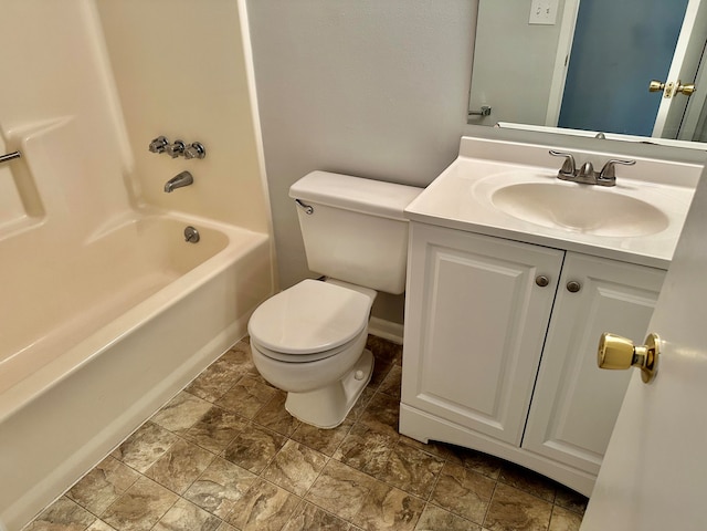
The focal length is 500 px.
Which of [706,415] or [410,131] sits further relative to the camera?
[410,131]

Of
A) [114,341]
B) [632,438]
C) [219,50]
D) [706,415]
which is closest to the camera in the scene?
[706,415]

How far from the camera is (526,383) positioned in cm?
138

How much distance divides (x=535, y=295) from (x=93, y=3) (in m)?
2.01

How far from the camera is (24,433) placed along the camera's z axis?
139 centimetres

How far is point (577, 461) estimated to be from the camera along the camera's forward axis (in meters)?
1.42

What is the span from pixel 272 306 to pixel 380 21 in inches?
38.6

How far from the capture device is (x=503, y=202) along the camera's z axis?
4.76ft

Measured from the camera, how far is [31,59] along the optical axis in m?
1.88

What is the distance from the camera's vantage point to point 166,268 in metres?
2.37

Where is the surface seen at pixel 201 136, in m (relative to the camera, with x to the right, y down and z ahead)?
(-0.64, -0.54, 2.09)

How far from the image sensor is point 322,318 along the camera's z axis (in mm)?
1628

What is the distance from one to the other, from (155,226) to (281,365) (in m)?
1.16

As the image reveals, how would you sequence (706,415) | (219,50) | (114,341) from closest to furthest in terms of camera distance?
(706,415) → (114,341) → (219,50)

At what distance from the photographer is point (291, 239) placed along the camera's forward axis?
219cm

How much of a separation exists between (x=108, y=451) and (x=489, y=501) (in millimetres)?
1236

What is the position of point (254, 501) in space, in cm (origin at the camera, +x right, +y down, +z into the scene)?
(-30, 71, 151)

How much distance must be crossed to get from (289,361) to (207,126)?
1.10 meters

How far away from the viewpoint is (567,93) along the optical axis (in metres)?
1.46

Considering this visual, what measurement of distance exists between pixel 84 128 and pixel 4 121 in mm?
304

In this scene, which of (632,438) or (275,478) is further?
(275,478)

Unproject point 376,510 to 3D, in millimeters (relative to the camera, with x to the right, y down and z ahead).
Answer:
(67, 724, 1481)

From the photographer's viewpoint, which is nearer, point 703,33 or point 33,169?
point 703,33
